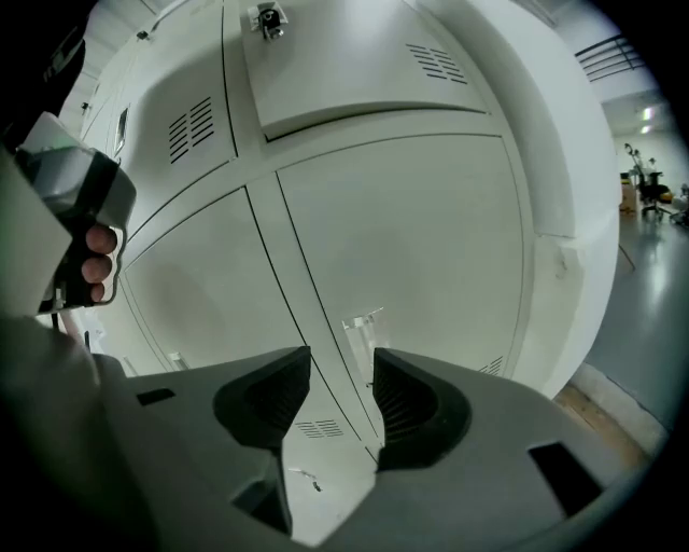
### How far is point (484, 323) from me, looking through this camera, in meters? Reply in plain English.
The distance from the camera to point (484, 323) is 0.177 meters.

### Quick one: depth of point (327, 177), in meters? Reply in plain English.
The z-distance from the camera to point (327, 177) is 0.129 meters.

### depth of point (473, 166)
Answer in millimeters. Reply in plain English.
From where the picture was taken, point (473, 166) is about 129 millimeters away.

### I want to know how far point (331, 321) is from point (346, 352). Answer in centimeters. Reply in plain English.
The Euclidean distance from point (331, 321) to point (346, 352) measures 4.3 centimeters.

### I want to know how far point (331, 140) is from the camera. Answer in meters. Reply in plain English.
Along the camera's viewing axis, point (331, 140) is 0.121 meters out.

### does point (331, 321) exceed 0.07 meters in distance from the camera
yep

